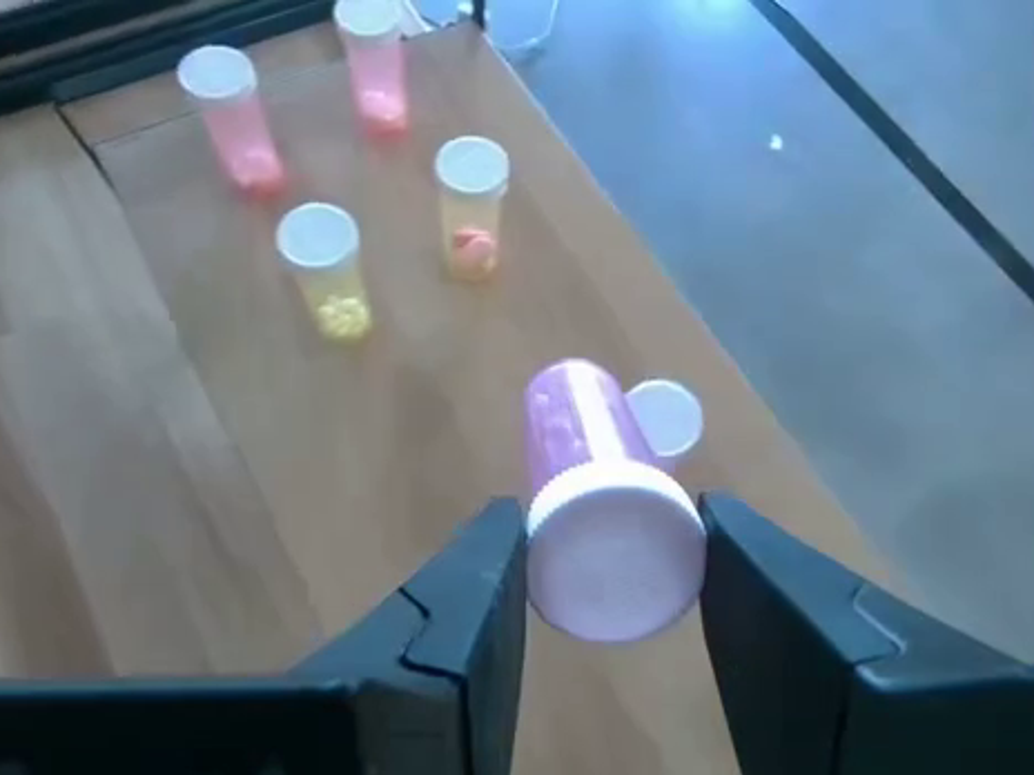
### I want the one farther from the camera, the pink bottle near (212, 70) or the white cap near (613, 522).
That's the pink bottle.

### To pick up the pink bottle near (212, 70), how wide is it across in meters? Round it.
0.02m

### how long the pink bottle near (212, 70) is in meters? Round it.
Best guess, 0.06m.

